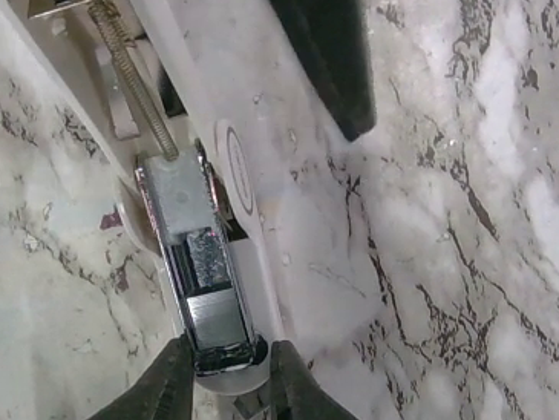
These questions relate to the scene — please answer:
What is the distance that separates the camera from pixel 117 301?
162mm

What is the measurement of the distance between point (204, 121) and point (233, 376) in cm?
6.2

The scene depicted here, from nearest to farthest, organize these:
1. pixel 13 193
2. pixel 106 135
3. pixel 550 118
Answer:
pixel 106 135 → pixel 550 118 → pixel 13 193

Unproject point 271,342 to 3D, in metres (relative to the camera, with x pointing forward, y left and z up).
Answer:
(0.150, 0.002, -0.034)

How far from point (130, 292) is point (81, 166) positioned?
36 millimetres

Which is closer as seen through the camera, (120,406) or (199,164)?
(120,406)

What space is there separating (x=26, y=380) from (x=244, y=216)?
82mm

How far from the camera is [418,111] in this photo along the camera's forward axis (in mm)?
150

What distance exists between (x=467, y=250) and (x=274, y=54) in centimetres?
6.8

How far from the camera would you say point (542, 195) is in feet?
0.477

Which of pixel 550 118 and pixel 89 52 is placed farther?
pixel 550 118

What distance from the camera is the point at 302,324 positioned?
154mm

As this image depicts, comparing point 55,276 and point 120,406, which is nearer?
point 120,406

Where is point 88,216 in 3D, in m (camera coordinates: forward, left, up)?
(0.163, 0.052, -0.002)

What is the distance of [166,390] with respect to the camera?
0.346 ft

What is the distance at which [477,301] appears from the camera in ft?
0.484

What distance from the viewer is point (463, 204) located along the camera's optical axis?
0.148 meters

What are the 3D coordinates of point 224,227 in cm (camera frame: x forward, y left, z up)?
(14.3, 1.3, -0.4)

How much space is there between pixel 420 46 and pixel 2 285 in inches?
5.08

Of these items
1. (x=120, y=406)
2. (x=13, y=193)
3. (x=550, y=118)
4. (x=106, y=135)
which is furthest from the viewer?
(x=13, y=193)

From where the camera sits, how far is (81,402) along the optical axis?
163mm

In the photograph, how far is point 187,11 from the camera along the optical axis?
0.159 m

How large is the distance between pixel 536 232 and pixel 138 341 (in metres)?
0.106
